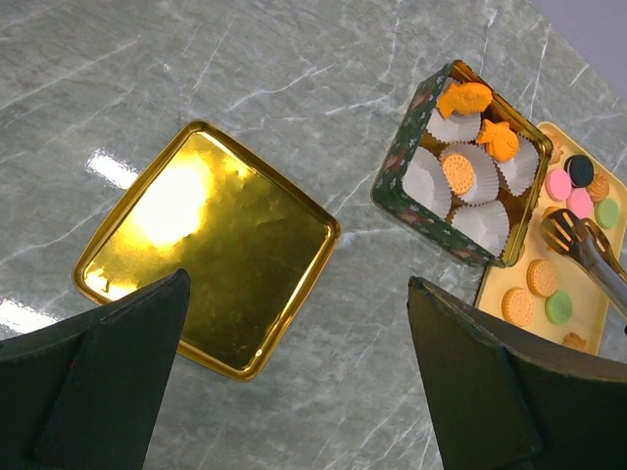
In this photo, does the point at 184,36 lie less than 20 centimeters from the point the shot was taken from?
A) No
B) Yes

A

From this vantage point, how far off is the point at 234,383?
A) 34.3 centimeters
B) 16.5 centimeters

A

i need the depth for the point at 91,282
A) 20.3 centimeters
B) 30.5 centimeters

B

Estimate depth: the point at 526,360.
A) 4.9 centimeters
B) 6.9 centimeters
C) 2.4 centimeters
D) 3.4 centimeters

B

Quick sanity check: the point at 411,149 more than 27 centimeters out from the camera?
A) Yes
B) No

A

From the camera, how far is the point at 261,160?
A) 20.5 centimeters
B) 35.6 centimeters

B

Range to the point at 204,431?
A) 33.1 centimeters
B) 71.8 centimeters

A

